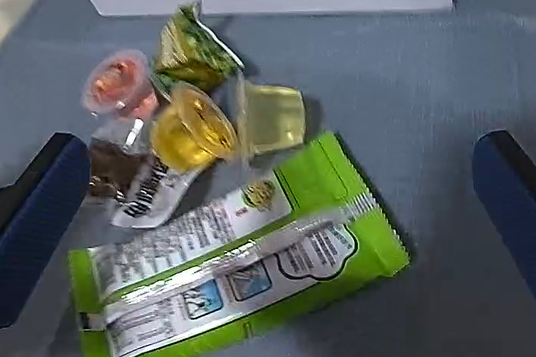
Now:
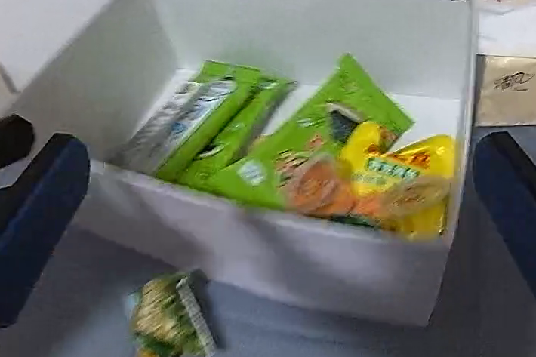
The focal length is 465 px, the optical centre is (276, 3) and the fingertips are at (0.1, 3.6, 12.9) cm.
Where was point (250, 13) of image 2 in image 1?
out of view
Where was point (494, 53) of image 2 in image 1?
out of view
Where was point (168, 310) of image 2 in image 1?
[186, 33]
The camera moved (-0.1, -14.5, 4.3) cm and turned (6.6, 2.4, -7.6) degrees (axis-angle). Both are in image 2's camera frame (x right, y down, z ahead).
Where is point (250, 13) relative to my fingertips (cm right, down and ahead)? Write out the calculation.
Match in image 1: out of view, so can't triangulate
Estimated depth ~ 39.4 cm
Right of the camera = (x - centre x) * depth / focal length = (250 - 276) * 39.4 / 465 = -2.2 cm
Down from the camera = (y - centre y) * depth / focal length = (13 - 3) * 39.4 / 465 = 0.8 cm
Offset = (right, down, depth) - fingertips = (-2.2, 0.8, 39.4) - (0.1, 3.6, 12.9) = (-2.3, -2.8, 26.5) cm
Between the fingers? no
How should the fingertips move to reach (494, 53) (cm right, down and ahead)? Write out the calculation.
Match in image 1: out of view, so can't triangulate
Estimated depth ~ 30.1 cm
Right of the camera ~ 15.4 cm
Down from the camera ~ 3.5 cm
Offset = (right, down, depth) - fingertips = (15.4, 3.5, 30.1) - (0.1, 3.6, 12.9) = (15.3, -0.1, 17.2) cm
Between the fingers? no
